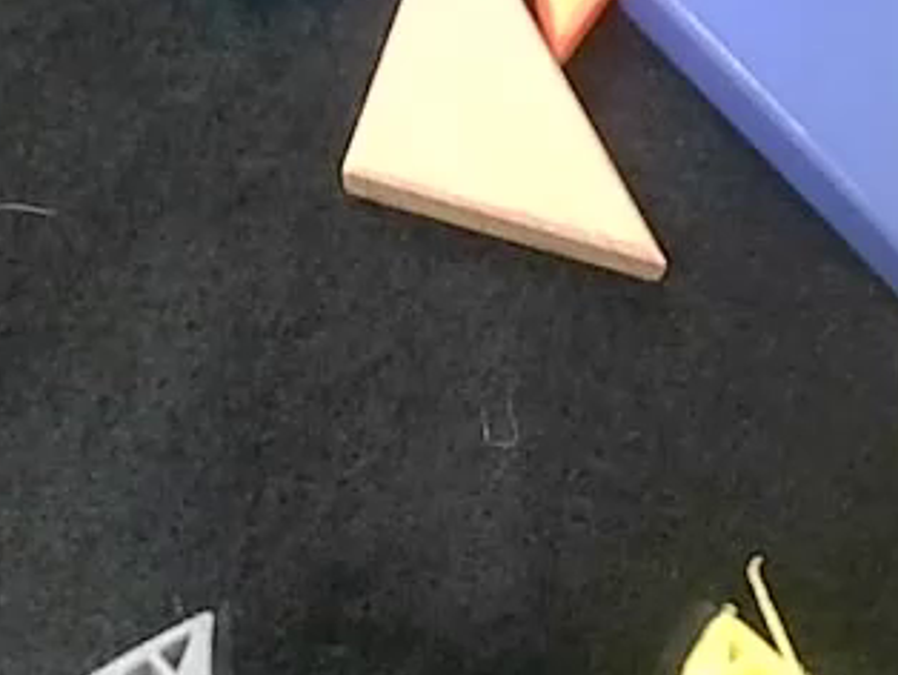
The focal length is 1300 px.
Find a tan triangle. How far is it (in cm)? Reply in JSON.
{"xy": [476, 138], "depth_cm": 13.5}
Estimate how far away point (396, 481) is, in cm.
13.9
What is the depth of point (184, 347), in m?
0.142
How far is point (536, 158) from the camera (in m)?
0.135
